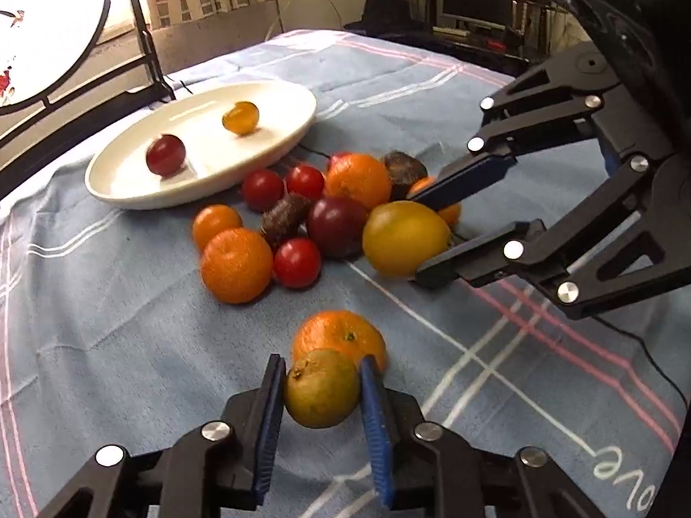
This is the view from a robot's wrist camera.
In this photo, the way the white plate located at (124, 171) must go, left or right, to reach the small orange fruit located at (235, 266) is right.
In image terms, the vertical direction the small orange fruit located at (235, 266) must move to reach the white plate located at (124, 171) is up.
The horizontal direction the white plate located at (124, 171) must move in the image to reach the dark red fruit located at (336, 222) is right.
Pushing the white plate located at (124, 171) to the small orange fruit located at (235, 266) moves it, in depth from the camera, closer
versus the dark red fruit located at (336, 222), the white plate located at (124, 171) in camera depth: farther
